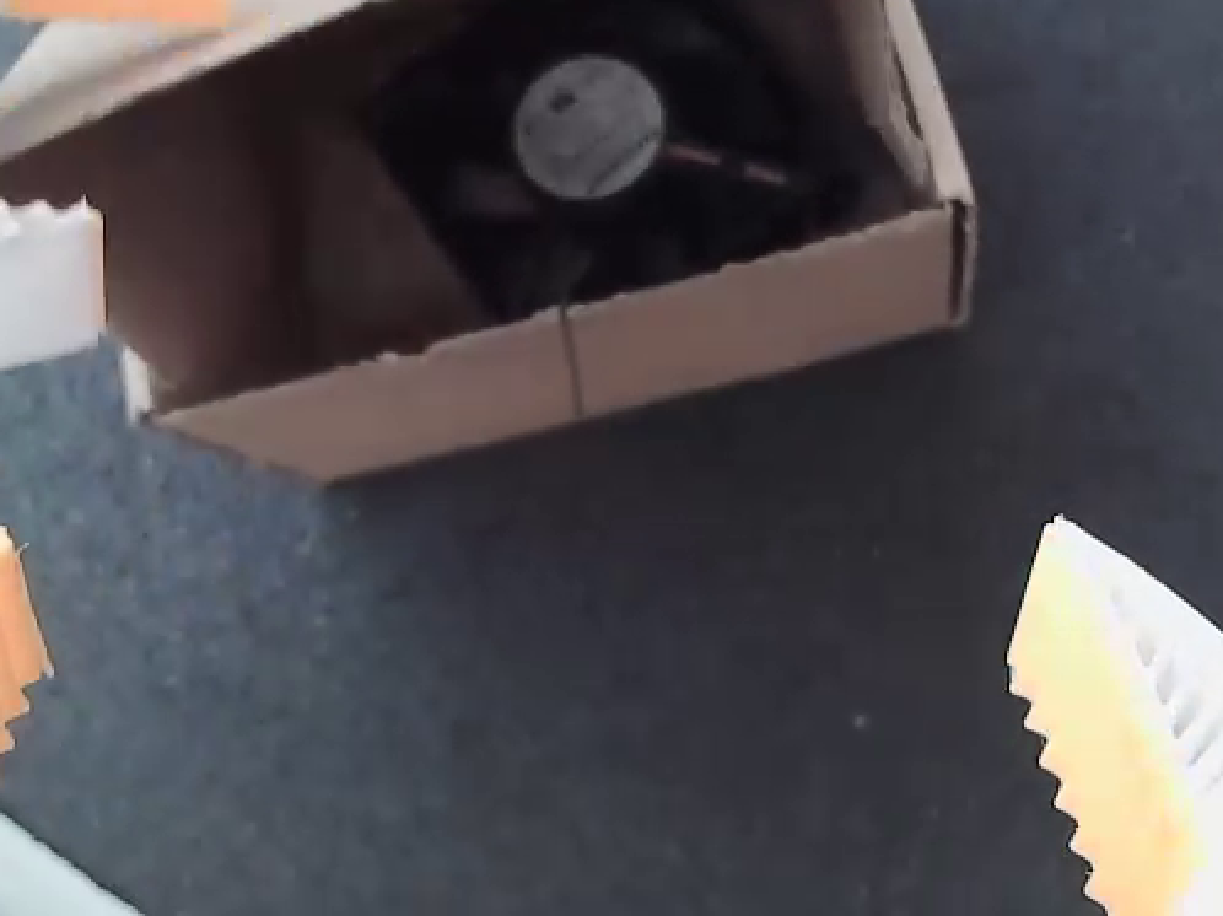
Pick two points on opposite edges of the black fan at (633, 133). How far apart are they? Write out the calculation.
Real size ≈ 9.5 cm
Opposite edges: (453, 256), (762, 46)
Size in pixels = sqrt((762 - 453)^2 + (256 - 46)^2) = 374 px
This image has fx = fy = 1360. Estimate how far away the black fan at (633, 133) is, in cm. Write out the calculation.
Depth = focal length * real size / size in pixels = 1360 * 9.5 / 374 = 34.5 cm
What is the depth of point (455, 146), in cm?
34.4
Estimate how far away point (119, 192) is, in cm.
27.4
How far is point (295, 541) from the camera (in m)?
0.355
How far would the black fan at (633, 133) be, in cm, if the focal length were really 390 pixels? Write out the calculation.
Depth = focal length * real size / size in pixels = 390 * 9.5 / 374 = 9.9 cm
